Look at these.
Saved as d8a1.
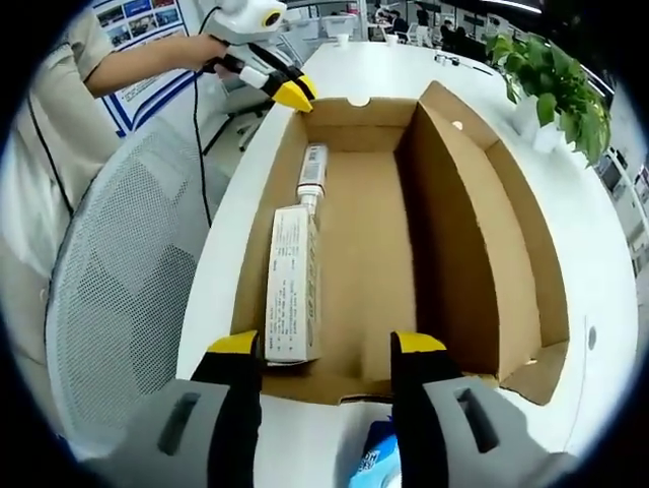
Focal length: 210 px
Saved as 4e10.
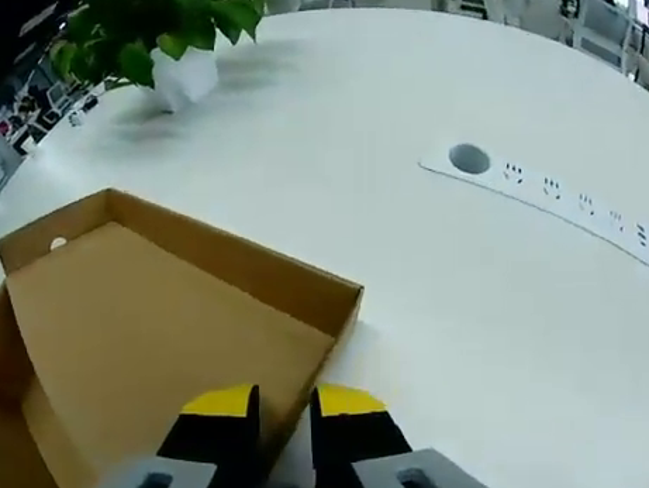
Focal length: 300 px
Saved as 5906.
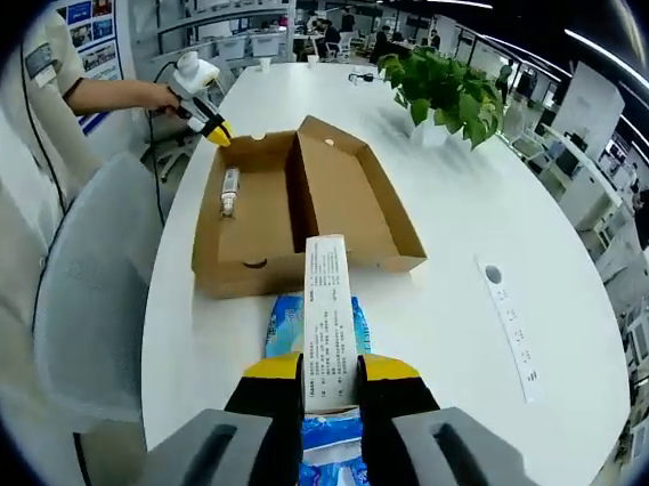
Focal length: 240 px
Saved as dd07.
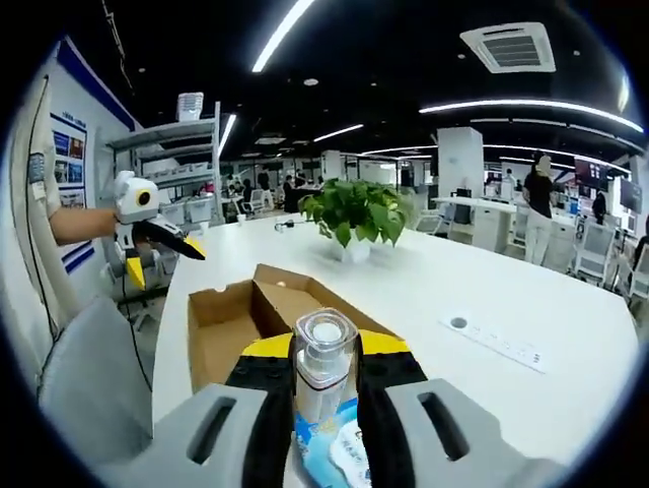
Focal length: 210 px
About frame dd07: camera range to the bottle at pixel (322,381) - 95 millimetres
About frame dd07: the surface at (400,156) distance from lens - 5318 millimetres
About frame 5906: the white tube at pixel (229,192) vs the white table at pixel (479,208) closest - The white tube
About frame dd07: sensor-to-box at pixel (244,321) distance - 434 millimetres
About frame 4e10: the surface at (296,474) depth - 127 millimetres
